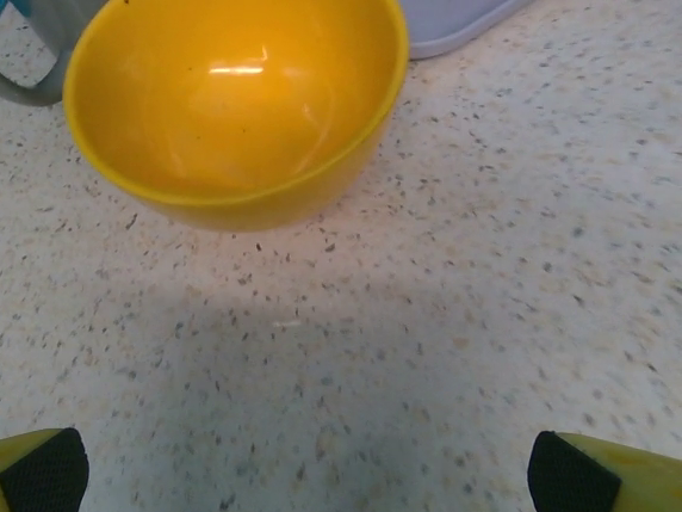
Operator: Shift the hand to face the small yellow bowl at (235, 108): how much over and up or down?
Robot: Left 3.1 cm; up 5.1 cm.
Operator: What's the camera depth reading for the small yellow bowl at (235, 108)?
Robot: Approximately 19.5 cm.
